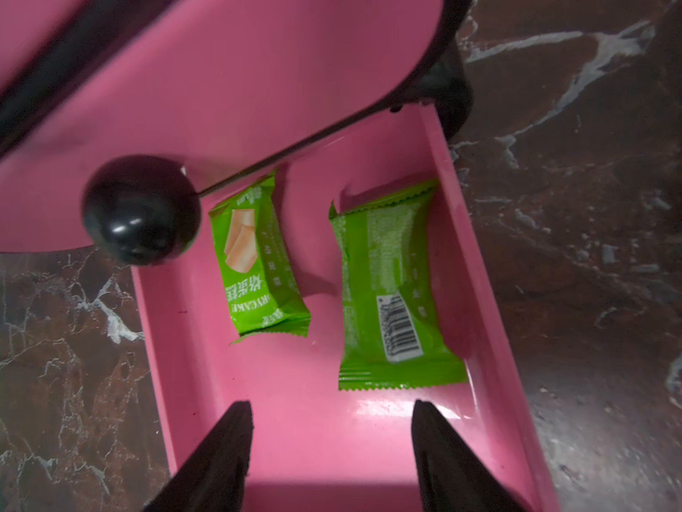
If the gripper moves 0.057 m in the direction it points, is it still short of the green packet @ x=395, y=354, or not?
no
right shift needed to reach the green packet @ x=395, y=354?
yes
